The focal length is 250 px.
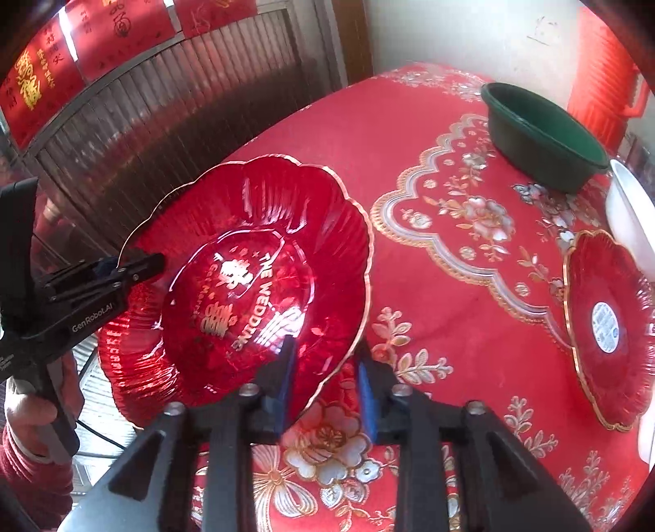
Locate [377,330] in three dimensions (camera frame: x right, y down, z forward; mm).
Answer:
(31, 32, 144)

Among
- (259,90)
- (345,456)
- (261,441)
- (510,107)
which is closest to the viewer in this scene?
(261,441)

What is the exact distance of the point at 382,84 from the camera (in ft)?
1.114

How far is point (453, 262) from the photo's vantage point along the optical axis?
155mm

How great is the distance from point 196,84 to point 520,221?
0.551 m

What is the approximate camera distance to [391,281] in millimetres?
158

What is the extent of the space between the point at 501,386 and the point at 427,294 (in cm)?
7.6

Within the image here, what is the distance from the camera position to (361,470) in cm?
10.5

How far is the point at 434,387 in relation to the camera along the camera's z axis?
0.120 meters

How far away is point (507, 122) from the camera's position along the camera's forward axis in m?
0.156

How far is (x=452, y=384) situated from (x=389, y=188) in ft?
0.523

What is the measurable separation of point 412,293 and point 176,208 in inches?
7.74

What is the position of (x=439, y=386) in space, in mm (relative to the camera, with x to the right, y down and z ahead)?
(64, 61, 120)

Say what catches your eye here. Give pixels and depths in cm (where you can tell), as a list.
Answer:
- dark green bowl (545,135)
- white bowl (631,213)
- smaller red plate (610,327)
- red-clothed table (409,143): 23.0 cm
- large red flower-shaped plate (262,246): 18.6 cm

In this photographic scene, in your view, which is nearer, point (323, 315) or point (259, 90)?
point (323, 315)

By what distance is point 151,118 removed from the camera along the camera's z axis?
0.309 meters

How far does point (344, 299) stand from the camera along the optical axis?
0.428 ft

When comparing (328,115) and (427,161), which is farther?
(328,115)
